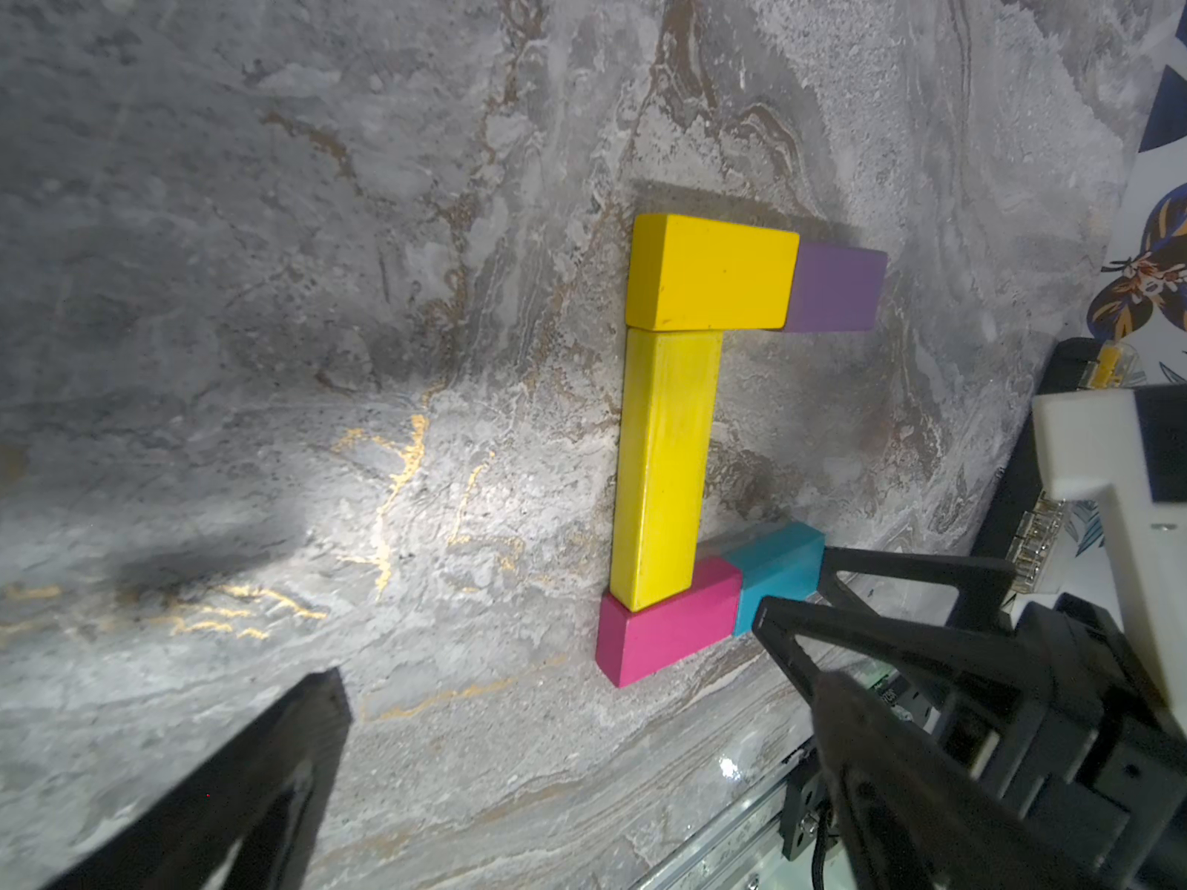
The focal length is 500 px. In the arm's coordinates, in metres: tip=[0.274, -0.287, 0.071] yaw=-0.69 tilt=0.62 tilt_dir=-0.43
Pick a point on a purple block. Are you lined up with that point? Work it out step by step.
Purple block: at (839, 276)
Where the gripper would land if lowered vertically: (460, 554)
Offset right in the picture: about 0.144 m
Offset up in the picture: about 0.067 m
Picture right, in the arm's axes = (cos(yaw), sin(yaw)) = (cos(-0.69), sin(-0.69)) = (0.771, -0.637)
Picture up, in the arm's axes = (-sin(yaw), cos(yaw)) = (0.637, 0.771)
Move = offset right * picture right + offset up * picture up = 0.144 * (0.771, -0.637) + 0.067 * (0.637, 0.771) = (0.154, -0.040) m
Target = tip + move = (0.274, -0.287) + (0.154, -0.040) = (0.428, -0.327) m
Distance to move = sqrt(0.154^2 + (-0.040)^2) = 0.159 m
Lined up (within 0.02 m)? 0.159 >= 0.02, so no
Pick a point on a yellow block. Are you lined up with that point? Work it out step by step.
Yellow block: at (711, 273)
Where the gripper would land if lowered vertically: (460, 554)
Offset right in the picture: about 0.077 m
Offset up in the picture: about 0.070 m
Picture right, in the arm's axes = (cos(yaw), sin(yaw)) = (cos(-0.69), sin(-0.69)) = (0.771, -0.637)
Picture up, in the arm's axes = (-sin(yaw), cos(yaw)) = (0.637, 0.771)
Move = offset right * picture right + offset up * picture up = 0.077 * (0.771, -0.637) + 0.070 * (0.637, 0.771) = (0.104, 0.005) m
Target = tip + move = (0.274, -0.287) + (0.104, 0.005) = (0.378, -0.282) m
Distance to move = sqrt(0.104^2 + 0.005^2) = 0.104 m
Lined up (within 0.02 m)? 0.104 >= 0.02, so no
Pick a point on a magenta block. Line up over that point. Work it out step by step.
Magenta block: at (651, 638)
Where the gripper would land if lowered vertically: (460, 554)
Offset right in the picture: about 0.062 m
Offset up in the picture: about -0.047 m
Picture right, in the arm's axes = (cos(yaw), sin(yaw)) = (cos(-0.69), sin(-0.69)) = (0.771, -0.637)
Picture up, in the arm's axes = (-sin(yaw), cos(yaw)) = (0.637, 0.771)
Move = offset right * picture right + offset up * picture up = 0.062 * (0.771, -0.637) + (-0.047) * (0.637, 0.771) = (0.018, -0.076) m
Target = tip + move = (0.274, -0.287) + (0.018, -0.076) = (0.292, -0.363) m
Distance to move = sqrt(0.018^2 + (-0.076)^2) = 0.078 m
Lined up to begin with (within 0.02 m)? 0.078 >= 0.02, so no
